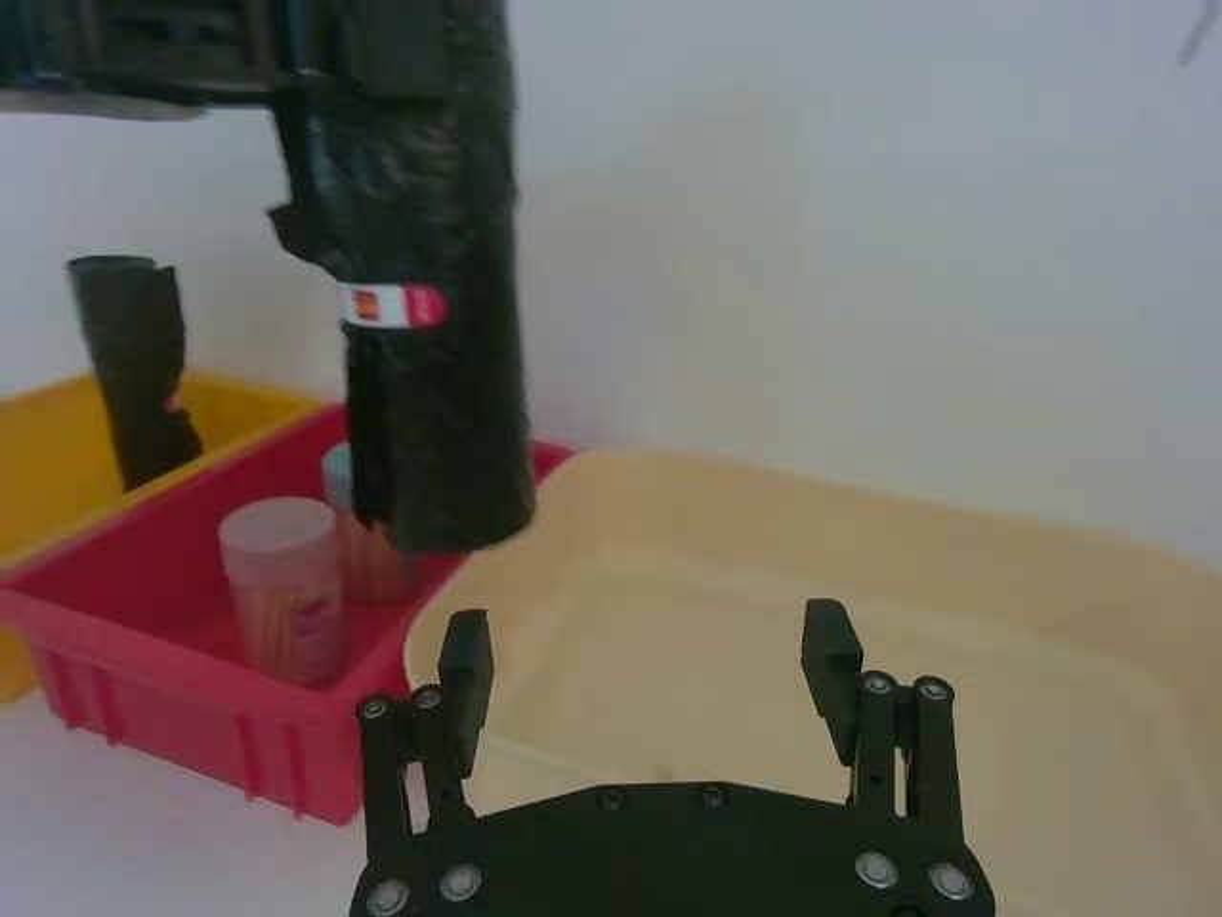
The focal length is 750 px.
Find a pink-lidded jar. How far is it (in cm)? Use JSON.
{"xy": [277, 543], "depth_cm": 31.4}
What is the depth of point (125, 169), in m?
0.498
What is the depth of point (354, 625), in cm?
37.8
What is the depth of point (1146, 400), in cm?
32.6
